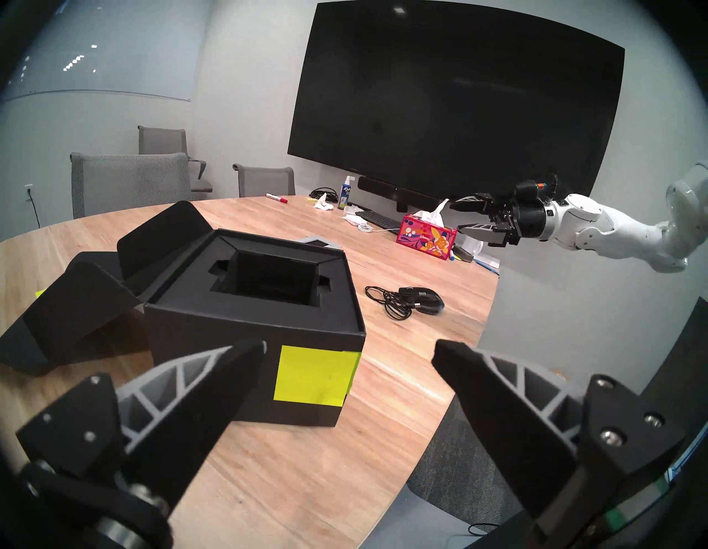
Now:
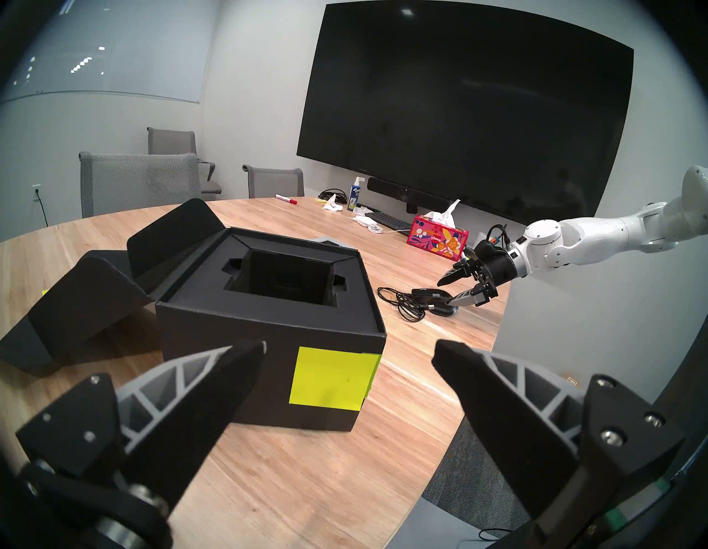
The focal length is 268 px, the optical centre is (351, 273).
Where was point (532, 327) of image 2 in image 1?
[521, 324]
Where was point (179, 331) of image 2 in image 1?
[167, 331]
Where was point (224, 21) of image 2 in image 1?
[216, 19]
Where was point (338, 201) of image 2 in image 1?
[328, 199]
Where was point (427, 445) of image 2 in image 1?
[410, 440]
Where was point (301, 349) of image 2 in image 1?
[284, 348]
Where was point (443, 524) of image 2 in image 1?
[433, 519]
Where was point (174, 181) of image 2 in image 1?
[164, 181]
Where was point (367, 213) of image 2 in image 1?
[358, 212]
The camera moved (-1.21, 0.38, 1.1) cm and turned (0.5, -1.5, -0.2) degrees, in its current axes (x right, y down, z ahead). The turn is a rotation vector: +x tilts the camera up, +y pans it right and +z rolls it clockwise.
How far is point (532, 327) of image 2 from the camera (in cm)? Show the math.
Match in image 1: (521, 324)
Lens distortion: too large to triangulate
Depth by eye ≈ 136.2 cm
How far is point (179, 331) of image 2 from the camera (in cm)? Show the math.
Match in image 1: (167, 331)
Lens distortion: too large to triangulate
Depth by eye ≈ 22.4 cm
